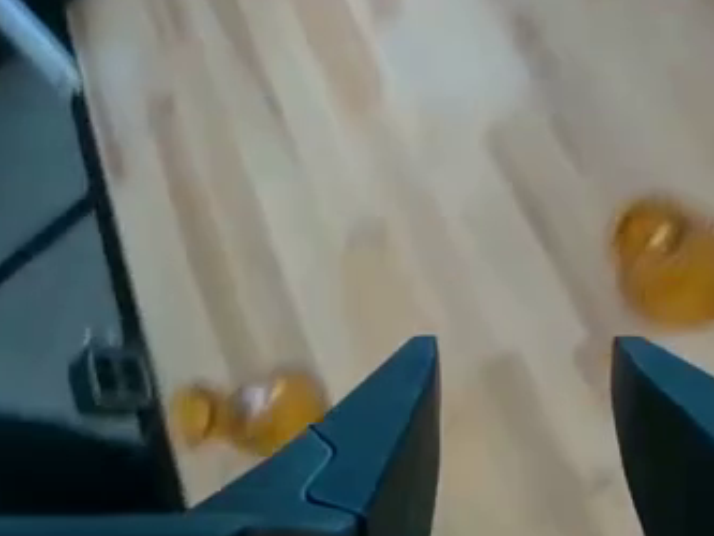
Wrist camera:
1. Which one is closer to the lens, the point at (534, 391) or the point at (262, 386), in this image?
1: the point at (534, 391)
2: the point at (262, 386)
1: the point at (534, 391)
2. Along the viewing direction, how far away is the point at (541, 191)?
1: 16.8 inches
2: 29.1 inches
1: 16.8 inches
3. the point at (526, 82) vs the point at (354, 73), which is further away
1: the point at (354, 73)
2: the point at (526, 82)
1: the point at (354, 73)
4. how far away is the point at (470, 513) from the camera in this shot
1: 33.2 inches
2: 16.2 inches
2: 16.2 inches
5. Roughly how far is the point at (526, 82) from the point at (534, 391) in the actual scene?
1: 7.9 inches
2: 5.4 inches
1: 7.9 inches
